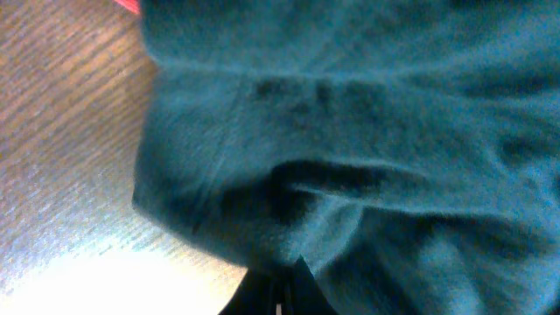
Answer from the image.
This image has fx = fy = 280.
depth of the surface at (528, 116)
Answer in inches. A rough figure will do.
about 4 inches
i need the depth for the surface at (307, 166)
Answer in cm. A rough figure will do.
about 10 centimetres
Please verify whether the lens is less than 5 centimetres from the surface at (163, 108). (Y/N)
N
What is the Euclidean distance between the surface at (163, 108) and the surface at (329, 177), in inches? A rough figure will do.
about 2 inches
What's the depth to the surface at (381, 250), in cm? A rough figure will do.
about 11 centimetres
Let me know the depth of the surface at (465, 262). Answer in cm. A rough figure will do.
about 11 centimetres
